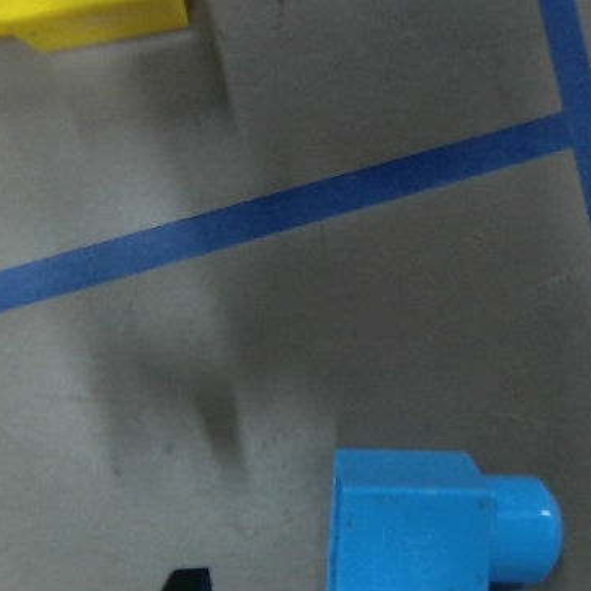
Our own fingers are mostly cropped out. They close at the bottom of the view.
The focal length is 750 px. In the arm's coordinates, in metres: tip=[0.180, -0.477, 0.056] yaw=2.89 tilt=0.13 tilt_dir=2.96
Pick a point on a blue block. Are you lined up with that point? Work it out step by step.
Blue block: at (427, 532)
Going straight down, the gripper lands at: (429, 545)
Error right in the image ≈ -0.001 m
Error up in the image ≈ 0.003 m
Image right, in the arm's axes = (cos(yaw), sin(yaw)) = (cos(2.89), sin(2.89)) = (-0.969, 0.249)
Image up, in the arm's axes = (-sin(yaw), cos(yaw)) = (-0.249, -0.969)
Move = error right × image right + error up × image up = -0.001 × (-0.969, 0.249) + 0.003 × (-0.249, -0.969) = (0.000, -0.003) m
New position = tip + move = (0.180, -0.477) + (0.000, -0.003) = (0.180, -0.480) m
Length of the move = √(0.000² + (-0.003)²) = 0.003 m
Lined up (within 0.02 m)? 0.003 < 0.02, so yes
